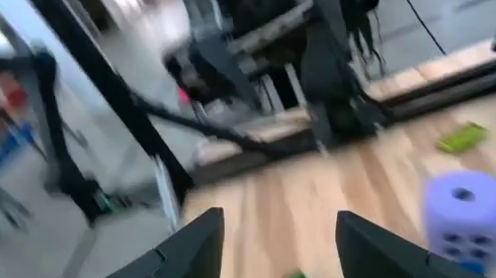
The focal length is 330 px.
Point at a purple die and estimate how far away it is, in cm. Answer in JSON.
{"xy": [465, 220], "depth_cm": 34.0}
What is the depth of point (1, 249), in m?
2.624
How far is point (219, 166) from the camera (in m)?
0.716
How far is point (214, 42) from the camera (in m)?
0.272
